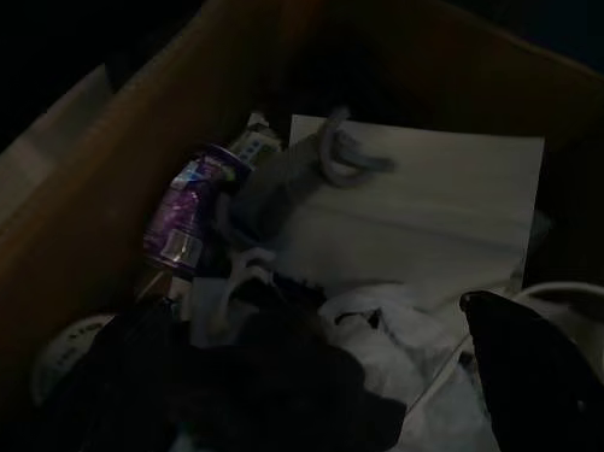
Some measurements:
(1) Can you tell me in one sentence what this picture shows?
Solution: A dim view down into a cardboard box holding a purple can, a white sheet, crumpled white material, a pale cable and other clutter, with dark gripper fingers at the bottom.
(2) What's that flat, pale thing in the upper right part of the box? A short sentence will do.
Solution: It looks like a plain white sheet of paper or card.
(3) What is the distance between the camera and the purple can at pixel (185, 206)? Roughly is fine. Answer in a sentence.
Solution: Looking through the camera, the purple can at pixel (185, 206) is about 352 millimeters away.
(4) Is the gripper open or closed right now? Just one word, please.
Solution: Open
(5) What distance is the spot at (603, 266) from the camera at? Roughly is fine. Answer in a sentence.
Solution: The distance between the lens and the spot at (603, 266) is 331 millimeters.
